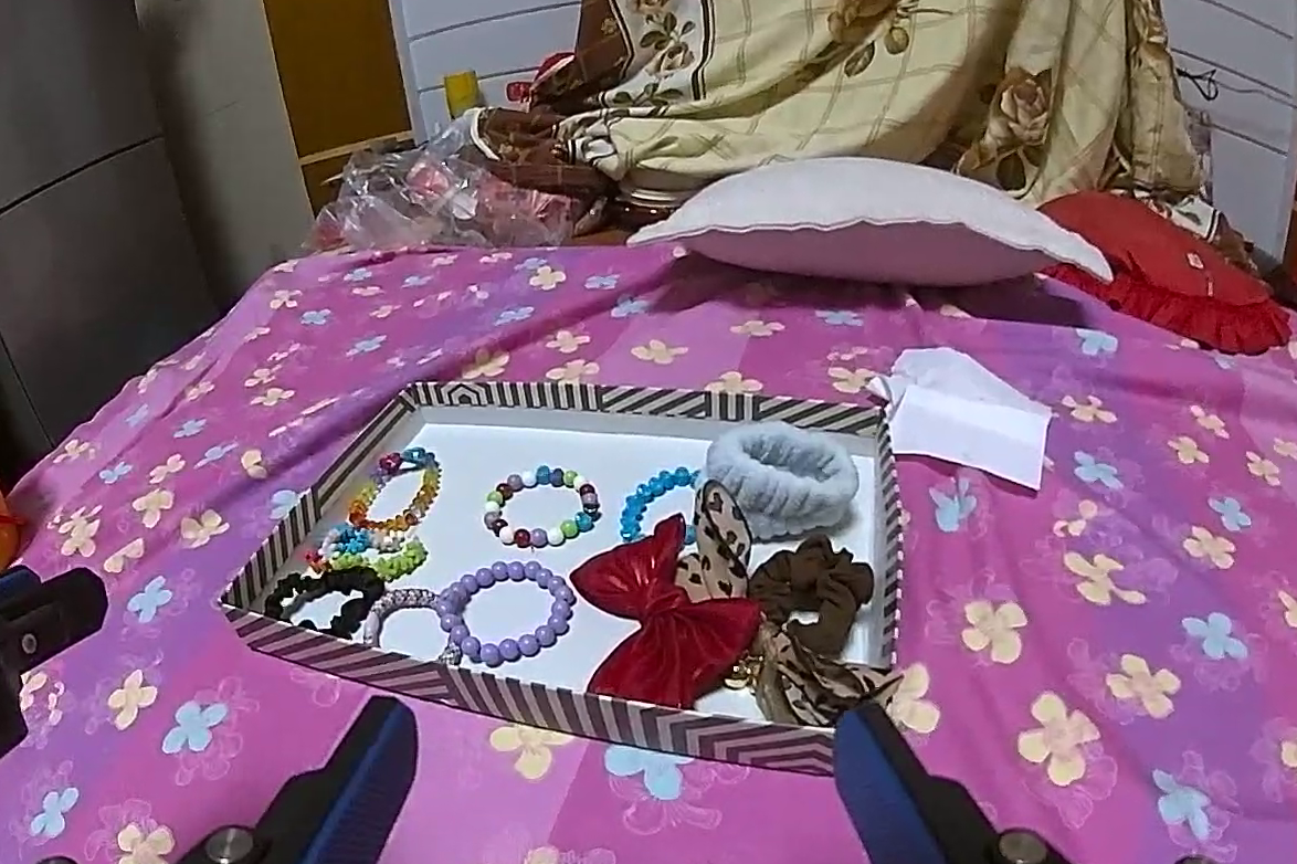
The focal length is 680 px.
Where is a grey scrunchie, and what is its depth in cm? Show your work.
Pixel: (788, 478)
Opposite edges: (773, 423), (792, 535)
Size in the image = sqrt((792 - 773)**2 + (535 - 423)**2) = 114 px
True size ~ 6.0 cm
Distance = focal length * true size / size in the image = 680 * 6.0 / 114 = 35.8 cm
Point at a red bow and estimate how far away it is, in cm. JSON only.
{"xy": [683, 649], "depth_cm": 28.3}
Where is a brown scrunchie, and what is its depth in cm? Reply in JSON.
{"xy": [818, 578], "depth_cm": 29.7}
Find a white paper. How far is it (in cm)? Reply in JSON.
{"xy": [953, 409], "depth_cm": 40.6}
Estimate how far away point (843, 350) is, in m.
0.523
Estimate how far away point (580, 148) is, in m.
0.888
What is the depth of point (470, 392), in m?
0.466
